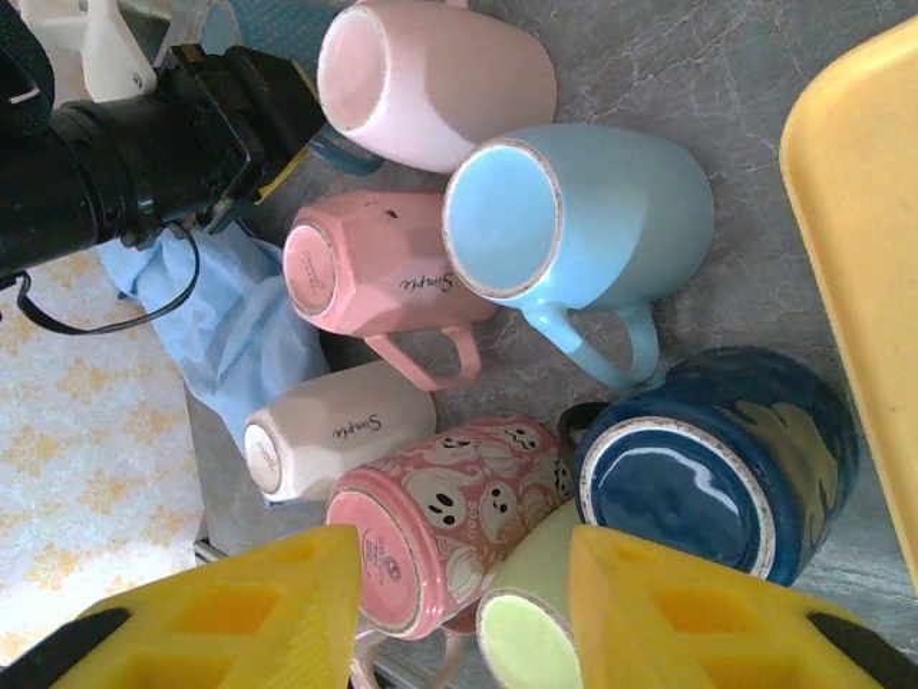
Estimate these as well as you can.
Input: Q: lateral offset of the light blue mug located at (568, 216) from the end effector's fingertips. A rough figure will do.
Output: 3 cm to the right
Input: How far forward until the jaws are level with the light blue mug located at (568, 216)? A rough figure will do.
Output: 12 cm
Input: Suppose you drive the end effector forward by 31 cm. Would you still come up short of the handle located at (547, 316)? True or false?
Output: false
Input: In which lateral direction, left or right, does the ghost-patterned pink mug located at (441, 508) sit relative to the gripper?
Output: left
Input: Fingertips to the navy mug located at (725, 462), what's the distance? A rough figure will do.
Output: 12 cm
